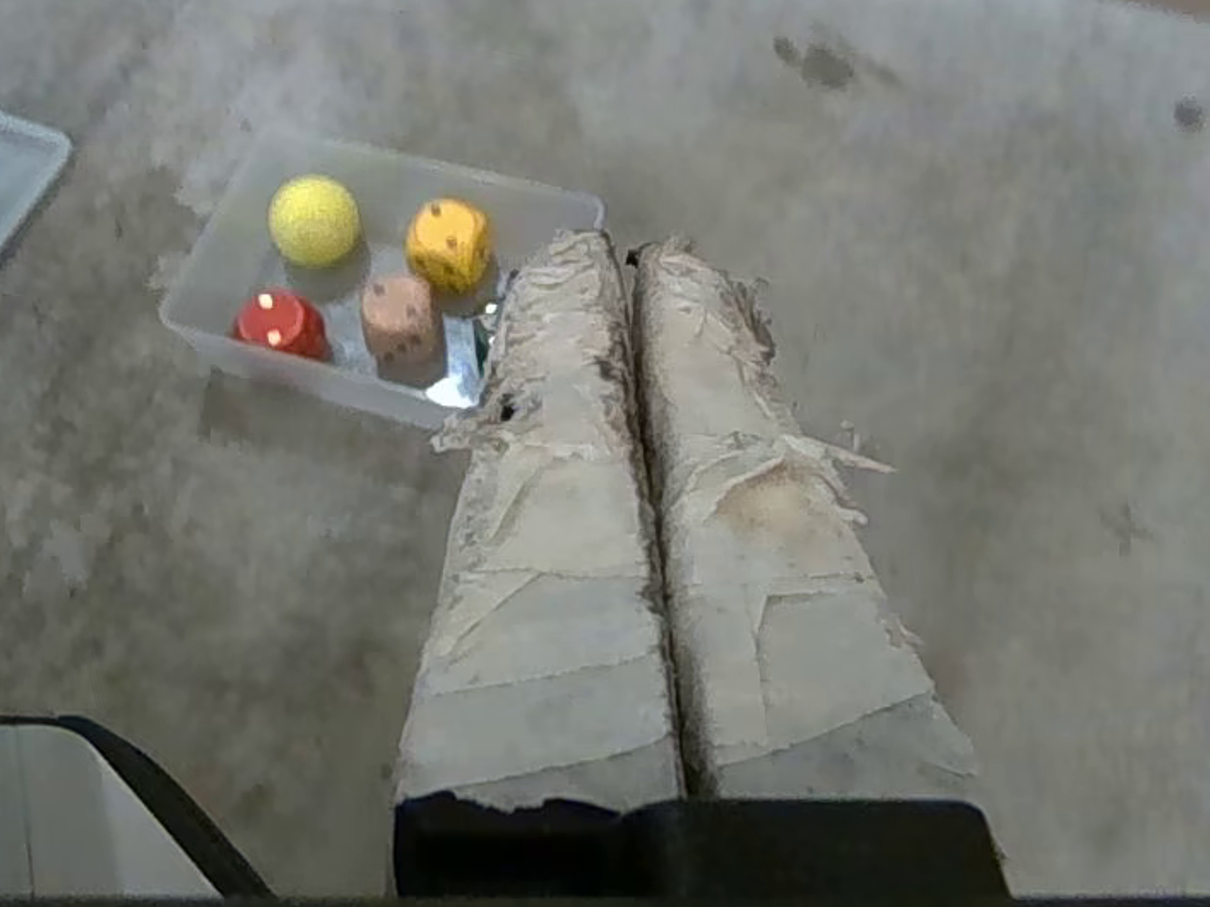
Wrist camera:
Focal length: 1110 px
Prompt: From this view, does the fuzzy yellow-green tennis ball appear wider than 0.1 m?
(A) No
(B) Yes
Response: (A) No

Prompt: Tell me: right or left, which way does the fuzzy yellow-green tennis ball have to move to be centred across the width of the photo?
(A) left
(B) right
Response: (B) right

